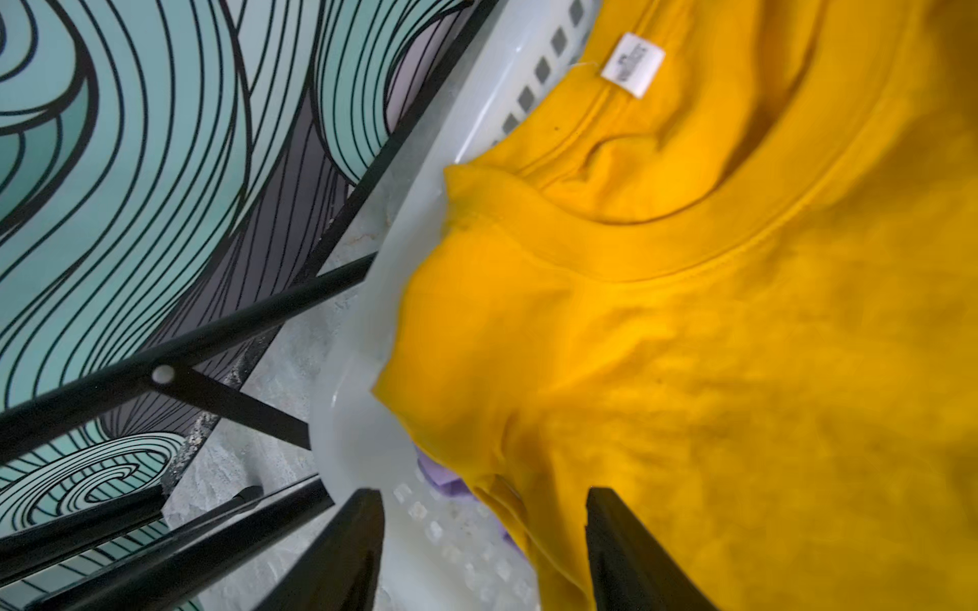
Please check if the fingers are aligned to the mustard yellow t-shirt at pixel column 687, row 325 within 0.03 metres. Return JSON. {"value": false}
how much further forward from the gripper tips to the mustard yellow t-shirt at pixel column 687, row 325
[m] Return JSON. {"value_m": 0.048}
